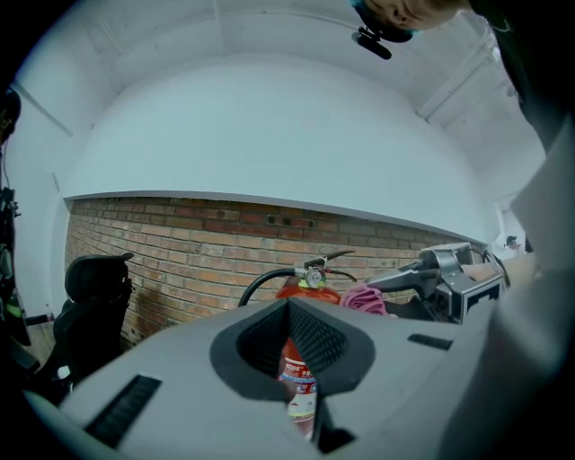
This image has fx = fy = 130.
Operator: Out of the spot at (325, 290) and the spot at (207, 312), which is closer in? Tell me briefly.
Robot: the spot at (325, 290)
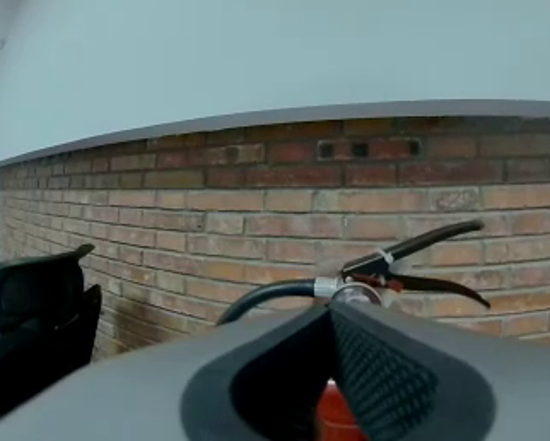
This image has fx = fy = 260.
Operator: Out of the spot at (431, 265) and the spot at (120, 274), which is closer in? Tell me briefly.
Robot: the spot at (431, 265)
